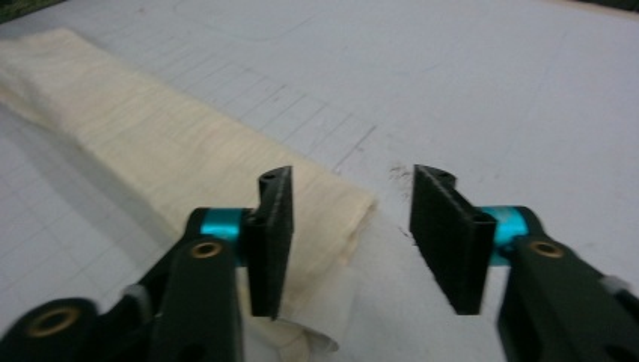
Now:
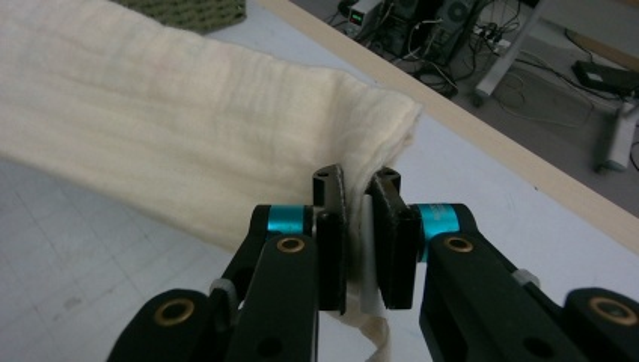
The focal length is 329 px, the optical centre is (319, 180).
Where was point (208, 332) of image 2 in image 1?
on the gripper
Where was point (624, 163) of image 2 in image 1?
out of view
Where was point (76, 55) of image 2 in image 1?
out of view
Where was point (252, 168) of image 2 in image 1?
out of view
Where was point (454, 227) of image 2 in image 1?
on the gripper
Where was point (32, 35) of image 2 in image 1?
out of view
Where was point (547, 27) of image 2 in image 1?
out of view
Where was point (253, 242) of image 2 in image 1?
on the gripper
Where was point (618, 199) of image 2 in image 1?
out of view
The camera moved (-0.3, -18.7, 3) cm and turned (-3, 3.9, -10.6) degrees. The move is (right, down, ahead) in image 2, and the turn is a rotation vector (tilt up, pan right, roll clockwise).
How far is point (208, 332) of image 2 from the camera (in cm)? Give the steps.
Match in image 1: it moves with the camera, so can't triangulate
Depth by eye: about 5.2 cm
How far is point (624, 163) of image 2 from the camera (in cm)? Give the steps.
Match in image 1: out of view, so can't triangulate
Depth by eye: about 125.8 cm
